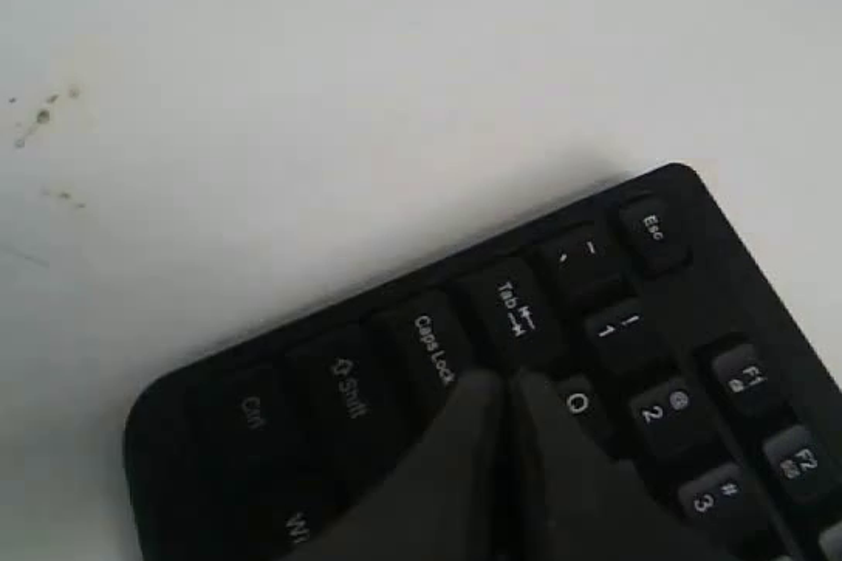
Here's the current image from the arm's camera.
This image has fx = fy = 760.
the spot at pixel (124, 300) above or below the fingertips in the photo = Above.
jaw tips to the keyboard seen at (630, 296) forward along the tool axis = 5.2 centimetres.
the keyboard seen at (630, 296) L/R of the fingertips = Right.
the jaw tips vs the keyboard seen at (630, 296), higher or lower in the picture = Lower.
